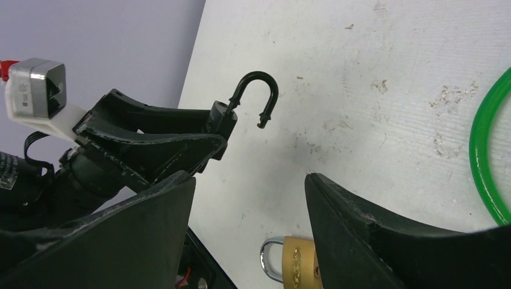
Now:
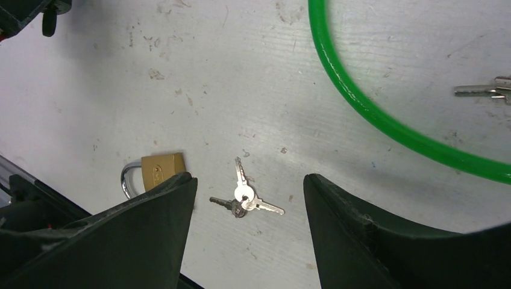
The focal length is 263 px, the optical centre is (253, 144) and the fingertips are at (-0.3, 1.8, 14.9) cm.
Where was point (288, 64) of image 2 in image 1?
[442, 190]
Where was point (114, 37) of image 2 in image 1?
[281, 137]
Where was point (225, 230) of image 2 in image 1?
out of view
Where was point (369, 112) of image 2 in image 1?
out of view
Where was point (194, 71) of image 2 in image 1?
[347, 177]
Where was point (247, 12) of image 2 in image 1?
[404, 141]
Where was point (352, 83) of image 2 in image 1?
out of view
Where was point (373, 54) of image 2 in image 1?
out of view
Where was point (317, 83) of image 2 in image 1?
[473, 215]
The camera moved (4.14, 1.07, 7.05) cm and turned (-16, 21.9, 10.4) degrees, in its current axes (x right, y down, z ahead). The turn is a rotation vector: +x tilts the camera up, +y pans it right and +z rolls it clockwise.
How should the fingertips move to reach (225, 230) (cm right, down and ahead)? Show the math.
Same point in image 1: out of view, so can't triangulate
Estimated depth ~ 27.4 cm
Right of the camera ~ -3.0 cm
Down from the camera ~ 9.1 cm
Offset = (right, down, depth) - fingertips = (-3.0, 9.1, 27.4) - (-0.3, 1.8, 14.9) = (-2.7, 7.3, 12.5) cm
If I closed now, would that point be between the fingertips? no
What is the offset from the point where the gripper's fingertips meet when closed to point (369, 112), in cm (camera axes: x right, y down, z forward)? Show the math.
Same point in image 1: out of view, so can't triangulate
Estimated depth ~ 17.6 cm
Right of the camera = (x - centre x) * depth / focal length = (369 - 253) * 17.6 / 263 = 7.8 cm
Down from the camera = (y - centre y) * depth / focal length = (112 - 144) * 17.6 / 263 = -2.1 cm
Offset = (right, down, depth) - fingertips = (7.8, -2.1, 17.6) - (-0.3, 1.8, 14.9) = (8.1, -3.9, 2.7) cm
If I closed now, would that point be between the fingertips? no
